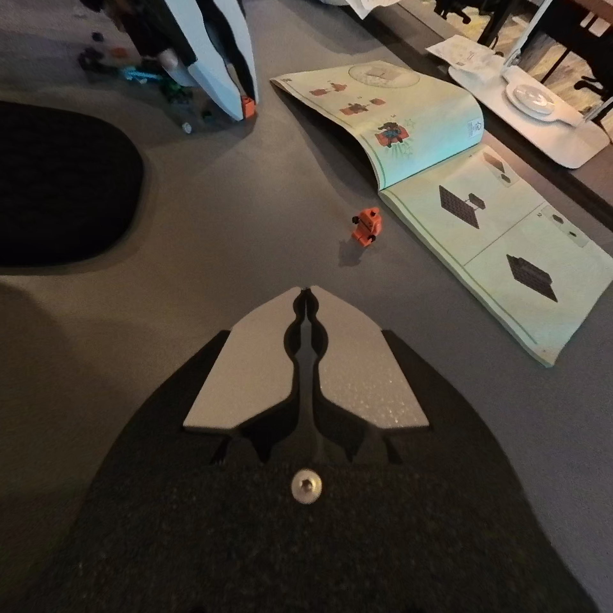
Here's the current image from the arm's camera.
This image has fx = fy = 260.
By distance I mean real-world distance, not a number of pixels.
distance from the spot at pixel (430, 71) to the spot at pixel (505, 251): 31.0 cm
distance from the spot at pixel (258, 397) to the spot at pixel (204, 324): 10.9 cm
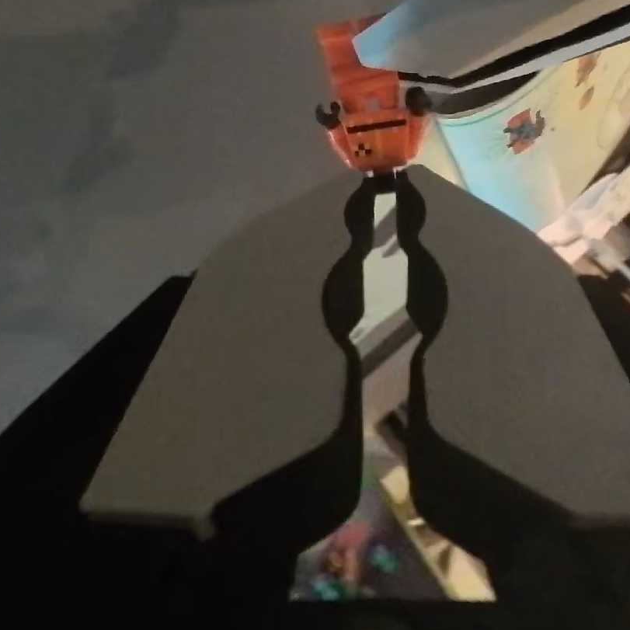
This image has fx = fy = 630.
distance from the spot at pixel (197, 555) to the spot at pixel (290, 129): 21.6 cm
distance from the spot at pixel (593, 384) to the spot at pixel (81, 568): 5.9 cm
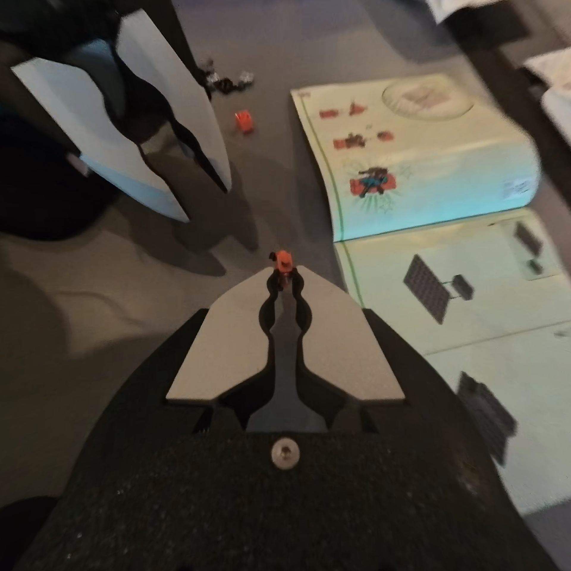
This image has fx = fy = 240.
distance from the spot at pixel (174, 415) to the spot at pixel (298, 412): 12.2 cm
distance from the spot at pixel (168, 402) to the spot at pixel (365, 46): 40.5 cm
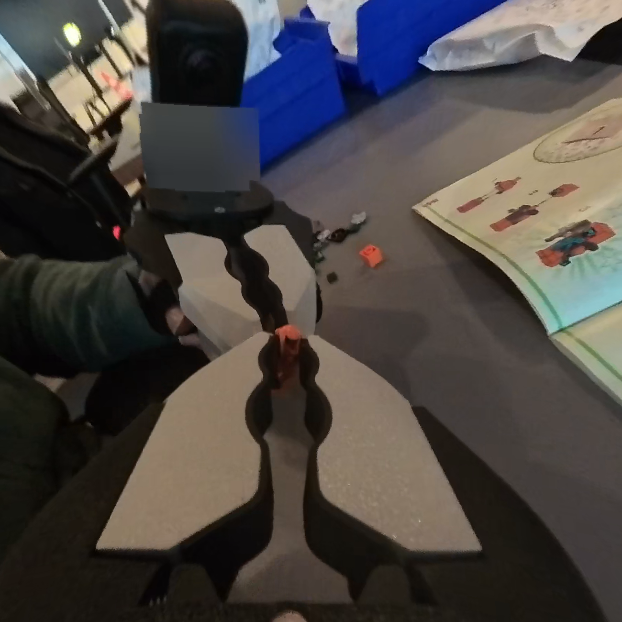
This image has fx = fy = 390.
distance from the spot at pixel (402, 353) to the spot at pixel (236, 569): 21.1 cm
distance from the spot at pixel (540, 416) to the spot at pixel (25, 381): 37.8 cm
